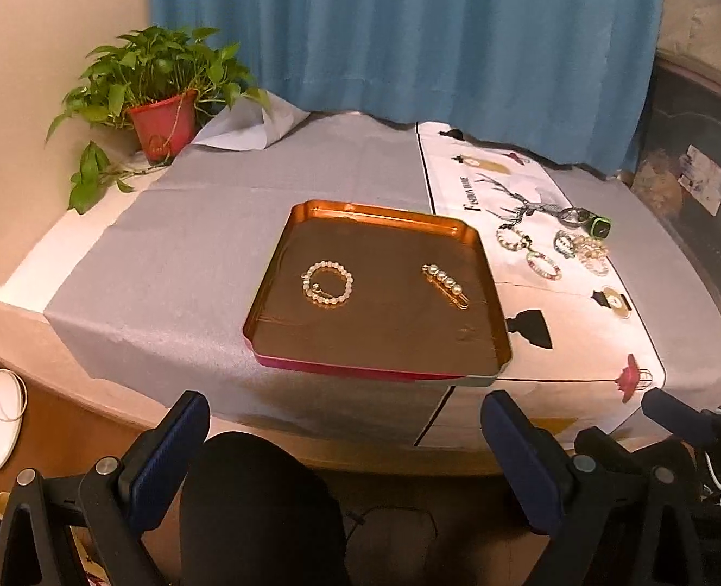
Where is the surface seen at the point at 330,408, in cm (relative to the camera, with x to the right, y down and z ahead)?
(-3.0, 11.8, 32.9)

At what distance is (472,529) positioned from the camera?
58.7 centimetres

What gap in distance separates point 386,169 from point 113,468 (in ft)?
1.959

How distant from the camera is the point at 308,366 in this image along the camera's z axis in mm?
279

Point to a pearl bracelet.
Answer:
[328, 283]

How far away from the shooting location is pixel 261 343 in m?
0.304

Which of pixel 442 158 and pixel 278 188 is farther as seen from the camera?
pixel 442 158

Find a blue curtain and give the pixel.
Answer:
(402, 10)

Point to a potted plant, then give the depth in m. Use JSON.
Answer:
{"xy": [163, 92], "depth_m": 0.486}

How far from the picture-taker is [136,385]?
362 millimetres

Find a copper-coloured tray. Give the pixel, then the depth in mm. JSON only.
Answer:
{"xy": [288, 249], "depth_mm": 400}

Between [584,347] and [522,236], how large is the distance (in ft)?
0.675

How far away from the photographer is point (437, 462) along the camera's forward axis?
62.4cm

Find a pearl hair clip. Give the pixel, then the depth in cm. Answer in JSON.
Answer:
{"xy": [446, 284], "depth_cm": 37.1}

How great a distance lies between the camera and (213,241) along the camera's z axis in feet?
1.328

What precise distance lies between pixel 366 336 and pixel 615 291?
1.300ft

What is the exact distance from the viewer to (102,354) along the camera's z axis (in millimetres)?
324

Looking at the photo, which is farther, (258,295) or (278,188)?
(278,188)

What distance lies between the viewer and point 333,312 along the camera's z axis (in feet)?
1.106

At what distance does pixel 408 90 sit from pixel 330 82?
187 mm

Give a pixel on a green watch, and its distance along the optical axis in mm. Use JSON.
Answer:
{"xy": [600, 226], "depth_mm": 484}

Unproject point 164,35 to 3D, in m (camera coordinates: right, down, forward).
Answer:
(-0.394, -0.536, 0.444)

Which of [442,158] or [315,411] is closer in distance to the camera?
[315,411]
